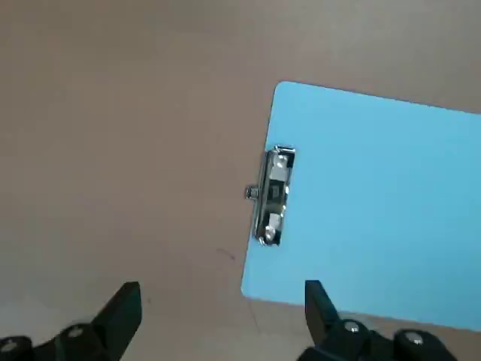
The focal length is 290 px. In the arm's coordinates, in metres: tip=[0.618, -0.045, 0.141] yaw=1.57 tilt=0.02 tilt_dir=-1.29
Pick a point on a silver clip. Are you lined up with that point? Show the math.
Silver clip: at (269, 193)
Going straight down, the gripper lands at: (236, 219)
Error right in the picture ≈ 0.033 m
Error up in the picture ≈ 0.027 m
Picture right, in the arm's axes = (cos(yaw), sin(yaw)) = (cos(1.57), sin(1.57)) = (0.001, 1.000)
Picture up, in the arm's axes = (-sin(yaw), cos(yaw)) = (-1.000, 0.001)
Move = error right · picture right + error up · picture up = 0.033 · (0.001, 1.000) + 0.027 · (-1.000, 0.001) = (-0.027, 0.033) m
New position = tip + move = (0.618, -0.045) + (-0.027, 0.033) = (0.591, -0.012) m
Length of the move = √((-0.027)² + 0.033²) = 0.043 m
Lined up (within 0.02 m)? 0.043 ≥ 0.02, so no
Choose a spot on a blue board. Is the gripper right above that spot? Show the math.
Blue board: at (383, 217)
Going straight down, the gripper lands at: (236, 219)
Error right in the picture ≈ 0.149 m
Error up in the picture ≈ 0.000 m
Picture right, in the arm's axes = (cos(yaw), sin(yaw)) = (cos(1.57), sin(1.57)) = (0.001, 1.000)
Picture up, in the arm's axes = (-sin(yaw), cos(yaw)) = (-1.000, 0.001)
Move = error right · picture right + error up · picture up = 0.149 · (0.001, 1.000) + 0.000 · (-1.000, 0.001) = (0.000, 0.149) m
New position = tip + move = (0.618, -0.045) + (0.000, 0.149) = (0.618, 0.104) m
Length of the move = √(0.000² + 0.149²) = 0.149 m
Lined up (within 0.02 m)? 0.149 ≥ 0.02, so no
